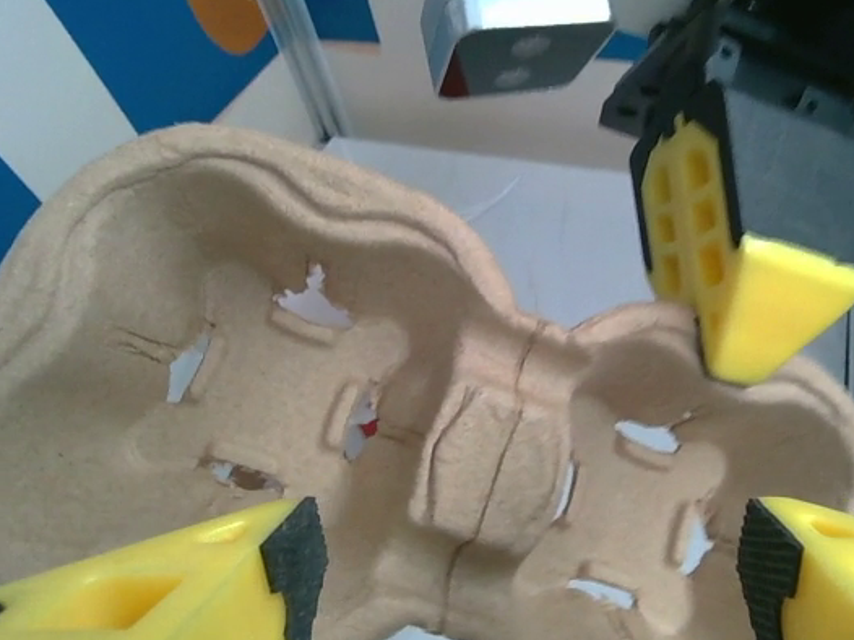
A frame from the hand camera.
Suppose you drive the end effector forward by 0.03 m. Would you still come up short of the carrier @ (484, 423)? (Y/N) Y
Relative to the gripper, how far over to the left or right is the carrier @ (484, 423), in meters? left by 0.009
